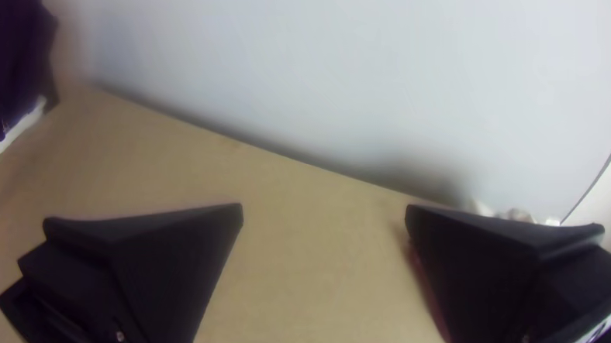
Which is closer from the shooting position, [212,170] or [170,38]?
[212,170]

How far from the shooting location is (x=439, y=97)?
454 mm

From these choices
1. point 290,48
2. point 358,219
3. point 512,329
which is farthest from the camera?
point 290,48

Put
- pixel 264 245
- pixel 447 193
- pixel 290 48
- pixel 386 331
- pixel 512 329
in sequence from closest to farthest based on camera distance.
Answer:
pixel 512 329 → pixel 386 331 → pixel 264 245 → pixel 290 48 → pixel 447 193

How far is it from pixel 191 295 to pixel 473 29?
1.676 feet

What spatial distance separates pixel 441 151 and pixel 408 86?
170 mm

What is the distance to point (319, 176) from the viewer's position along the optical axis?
480 millimetres

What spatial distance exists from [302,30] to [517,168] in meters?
0.57

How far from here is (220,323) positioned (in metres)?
0.27

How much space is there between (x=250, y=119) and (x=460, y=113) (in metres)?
0.47

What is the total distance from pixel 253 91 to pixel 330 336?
1.662 ft

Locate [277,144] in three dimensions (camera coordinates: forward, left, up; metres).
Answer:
(0.652, 0.068, 0.066)

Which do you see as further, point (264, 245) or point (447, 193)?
point (447, 193)

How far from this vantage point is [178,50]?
0.56 meters

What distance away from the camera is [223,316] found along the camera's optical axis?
0.28 m

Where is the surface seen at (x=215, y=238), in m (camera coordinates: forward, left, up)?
(0.088, 0.031, -0.024)

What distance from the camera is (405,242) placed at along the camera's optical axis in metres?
0.39

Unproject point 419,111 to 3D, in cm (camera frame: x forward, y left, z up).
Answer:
(48.6, -22.5, 11.8)

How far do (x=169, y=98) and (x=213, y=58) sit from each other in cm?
22.5

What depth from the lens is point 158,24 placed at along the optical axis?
0.53 metres

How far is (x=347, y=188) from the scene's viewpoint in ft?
1.52

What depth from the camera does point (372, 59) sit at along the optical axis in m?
0.45

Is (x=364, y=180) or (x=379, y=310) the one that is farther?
(x=364, y=180)
